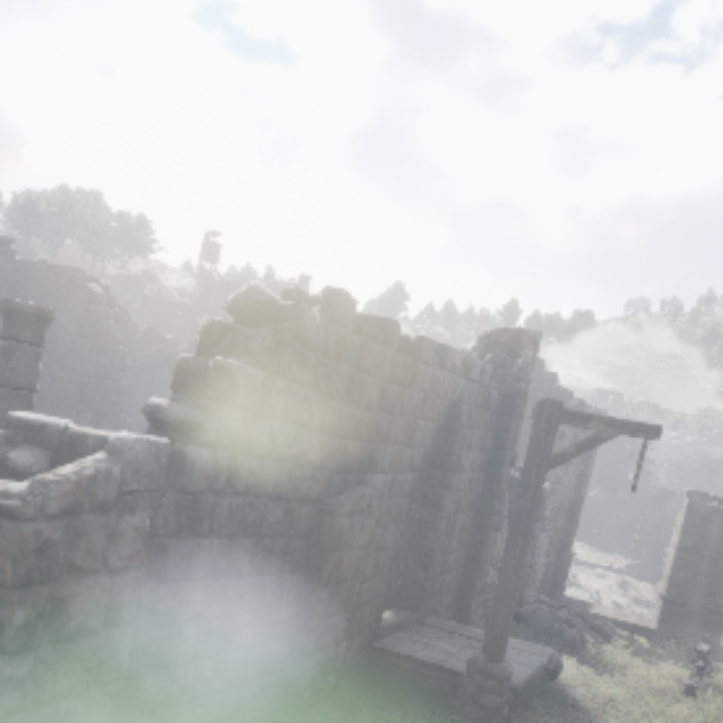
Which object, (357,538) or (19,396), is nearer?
(19,396)

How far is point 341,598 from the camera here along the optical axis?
10536mm

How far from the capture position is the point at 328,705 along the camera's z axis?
35.4 feet

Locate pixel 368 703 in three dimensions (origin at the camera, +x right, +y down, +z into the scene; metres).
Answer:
(0.10, 4.95, 11.58)

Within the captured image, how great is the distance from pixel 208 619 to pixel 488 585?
14078 mm

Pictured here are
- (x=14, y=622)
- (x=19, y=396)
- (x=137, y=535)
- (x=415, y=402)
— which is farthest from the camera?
(x=415, y=402)

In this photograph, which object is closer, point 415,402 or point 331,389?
point 331,389

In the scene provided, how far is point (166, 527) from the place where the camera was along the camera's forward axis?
6.88 metres

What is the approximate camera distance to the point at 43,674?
16.6 ft

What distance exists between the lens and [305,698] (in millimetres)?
9926

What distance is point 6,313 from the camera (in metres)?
9.07

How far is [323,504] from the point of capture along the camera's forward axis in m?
9.98

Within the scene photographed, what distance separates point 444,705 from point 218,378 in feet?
25.4

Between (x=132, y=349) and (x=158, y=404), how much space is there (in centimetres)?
3180

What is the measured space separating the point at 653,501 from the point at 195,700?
185 ft

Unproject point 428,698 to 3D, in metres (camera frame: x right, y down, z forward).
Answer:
(1.02, 5.16, 12.38)

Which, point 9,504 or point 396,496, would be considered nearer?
point 9,504

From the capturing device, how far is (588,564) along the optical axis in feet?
195

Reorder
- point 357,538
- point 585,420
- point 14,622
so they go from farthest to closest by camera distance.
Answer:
point 585,420, point 357,538, point 14,622

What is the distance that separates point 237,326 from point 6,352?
8.61ft

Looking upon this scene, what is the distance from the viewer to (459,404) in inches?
590

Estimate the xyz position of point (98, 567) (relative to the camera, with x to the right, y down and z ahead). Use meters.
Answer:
(-1.84, 1.44, 5.53)

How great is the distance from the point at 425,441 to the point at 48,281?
21.4m
